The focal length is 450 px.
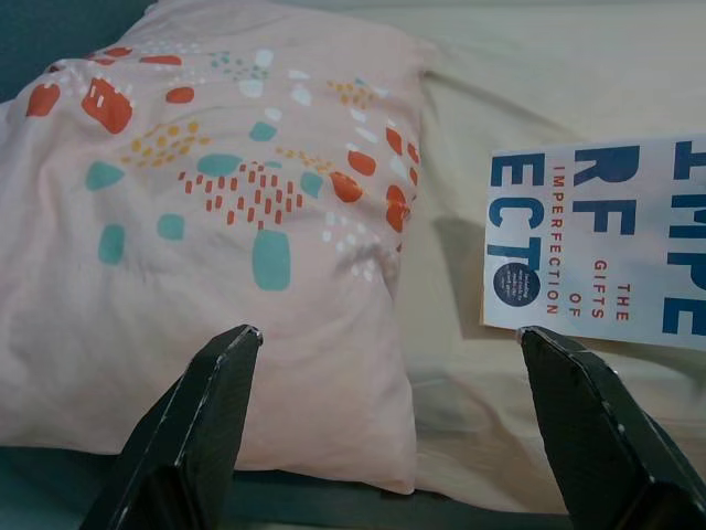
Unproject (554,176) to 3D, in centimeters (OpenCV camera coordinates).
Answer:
(15.6, -7.1, 35.5)

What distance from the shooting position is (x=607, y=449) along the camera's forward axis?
75mm

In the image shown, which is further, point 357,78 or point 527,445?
point 357,78

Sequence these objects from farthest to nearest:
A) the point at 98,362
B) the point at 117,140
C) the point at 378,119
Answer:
the point at 378,119, the point at 117,140, the point at 98,362

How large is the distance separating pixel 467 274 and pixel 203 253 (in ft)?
0.774

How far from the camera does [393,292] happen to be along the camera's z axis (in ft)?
1.074

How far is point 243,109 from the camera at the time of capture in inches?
13.43

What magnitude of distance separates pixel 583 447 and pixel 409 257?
13.55 inches

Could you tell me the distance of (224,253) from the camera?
26.5cm

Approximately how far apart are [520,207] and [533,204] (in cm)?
1.0

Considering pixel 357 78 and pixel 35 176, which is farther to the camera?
pixel 357 78

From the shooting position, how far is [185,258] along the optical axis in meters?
0.259

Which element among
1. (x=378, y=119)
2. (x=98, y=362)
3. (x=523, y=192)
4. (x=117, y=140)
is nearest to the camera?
(x=98, y=362)

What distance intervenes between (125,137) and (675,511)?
0.343m

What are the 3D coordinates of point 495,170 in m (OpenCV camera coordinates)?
(0.118, -0.080, 0.380)

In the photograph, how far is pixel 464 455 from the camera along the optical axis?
389 millimetres

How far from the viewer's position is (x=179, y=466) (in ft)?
0.219

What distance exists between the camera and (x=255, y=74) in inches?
15.88

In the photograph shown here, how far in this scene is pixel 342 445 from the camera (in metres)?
0.273

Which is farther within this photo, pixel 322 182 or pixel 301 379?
pixel 322 182

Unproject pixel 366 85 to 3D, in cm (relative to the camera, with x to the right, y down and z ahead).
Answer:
(1.1, -18.8, 47.0)

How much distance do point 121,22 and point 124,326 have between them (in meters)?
0.501

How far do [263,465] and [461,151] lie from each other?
0.417 metres
